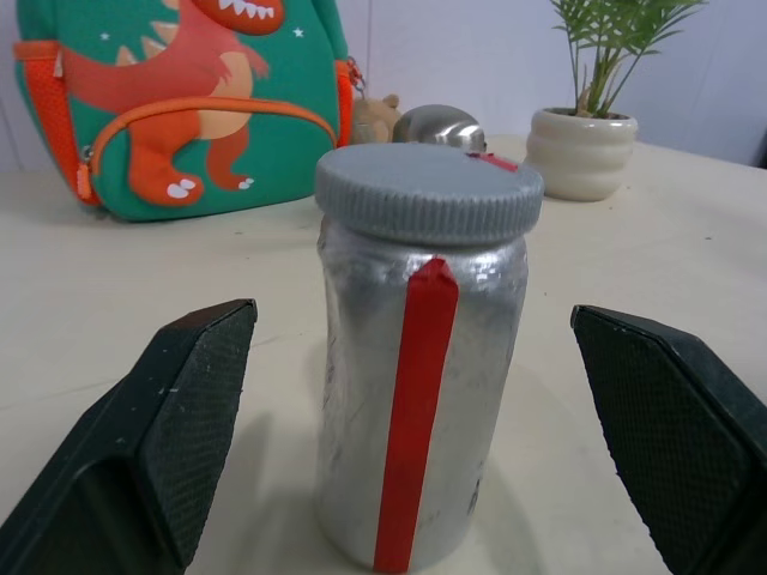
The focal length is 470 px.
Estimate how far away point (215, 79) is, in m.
0.377
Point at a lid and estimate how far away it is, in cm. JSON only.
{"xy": [429, 188], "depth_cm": 7.9}
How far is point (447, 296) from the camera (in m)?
0.086
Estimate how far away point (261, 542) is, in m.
0.146
